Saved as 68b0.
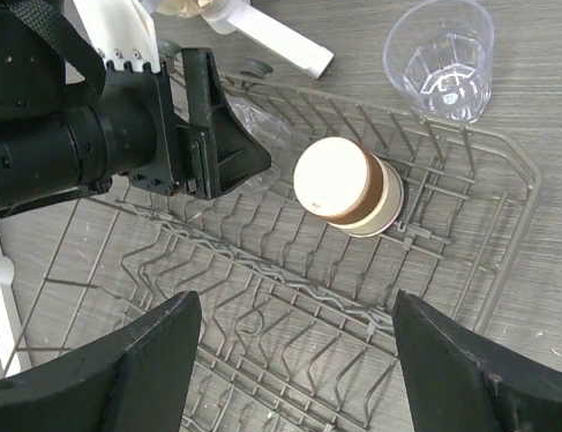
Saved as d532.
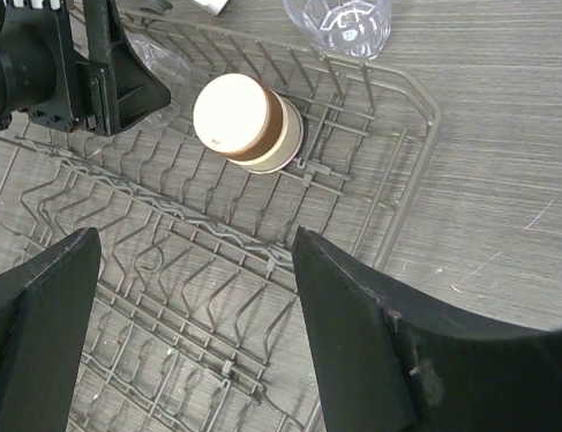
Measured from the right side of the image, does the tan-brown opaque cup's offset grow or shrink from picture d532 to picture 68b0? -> Shrink.
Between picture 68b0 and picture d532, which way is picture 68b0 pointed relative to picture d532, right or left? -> Left.
